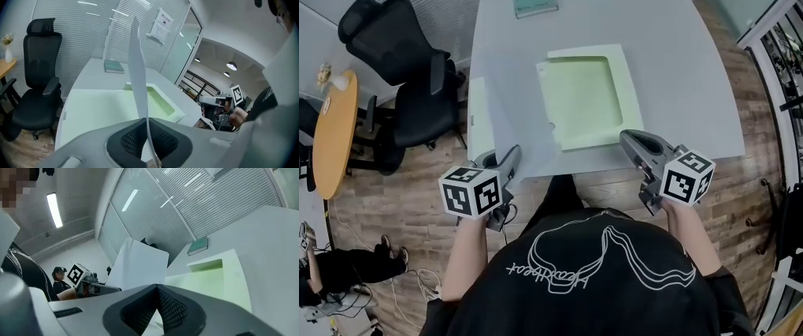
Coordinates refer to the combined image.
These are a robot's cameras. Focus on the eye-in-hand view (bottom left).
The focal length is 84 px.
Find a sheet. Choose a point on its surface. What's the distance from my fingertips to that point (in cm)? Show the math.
Where the fingertips would meet: at (154, 283), depth ~ 10.7 cm
Sheet: at (138, 265), depth ~ 30.1 cm
Ahead = object depth - fingertip depth = 30.1 - 10.7 = 19.4 cm
Right of the fingertips ~ -6.9 cm
Down from the fingertips ~ 2.5 cm
Straight-line distance = sqrt(ahead**2 + right**2 + down**2) = sqrt(19.4**2 + (-6.9)**2 + 2.5**2) = 20.7 cm
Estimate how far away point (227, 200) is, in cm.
65.8
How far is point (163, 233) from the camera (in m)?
1.278
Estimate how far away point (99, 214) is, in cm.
224.3
